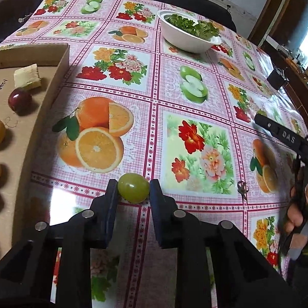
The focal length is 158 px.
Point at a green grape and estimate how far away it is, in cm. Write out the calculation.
Location: (133, 191)
Endpoints: (133, 172), (133, 204)
Span in pixels = 204 − 172 = 32 px
Actual span ≈ 2.4 cm
Distance = focal length × actual span ÷ span in pixels = 158 × 2.4 ÷ 32 = 11.8 cm
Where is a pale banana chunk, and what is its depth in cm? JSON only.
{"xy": [27, 75], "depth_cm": 14.2}
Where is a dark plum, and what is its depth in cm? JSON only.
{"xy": [19, 100], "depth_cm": 13.0}
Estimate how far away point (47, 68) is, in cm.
18.5
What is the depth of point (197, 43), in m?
0.233
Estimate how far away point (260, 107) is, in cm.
24.1
